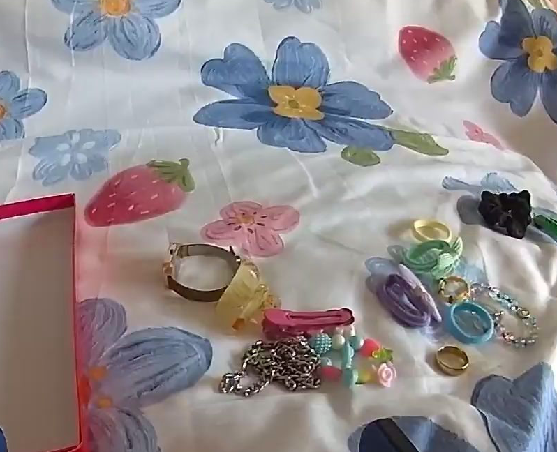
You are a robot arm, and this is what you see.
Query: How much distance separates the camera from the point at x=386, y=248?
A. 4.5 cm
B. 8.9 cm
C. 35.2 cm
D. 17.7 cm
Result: C.
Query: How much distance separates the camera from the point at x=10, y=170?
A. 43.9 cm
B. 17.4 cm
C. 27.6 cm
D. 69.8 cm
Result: A.
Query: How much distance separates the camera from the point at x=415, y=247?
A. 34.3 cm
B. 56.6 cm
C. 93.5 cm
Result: A.
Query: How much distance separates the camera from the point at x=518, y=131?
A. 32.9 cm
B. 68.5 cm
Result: B.
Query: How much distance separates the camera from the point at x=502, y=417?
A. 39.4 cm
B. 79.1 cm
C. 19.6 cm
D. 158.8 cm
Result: C.
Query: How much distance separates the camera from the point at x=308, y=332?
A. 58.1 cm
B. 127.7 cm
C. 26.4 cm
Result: C.
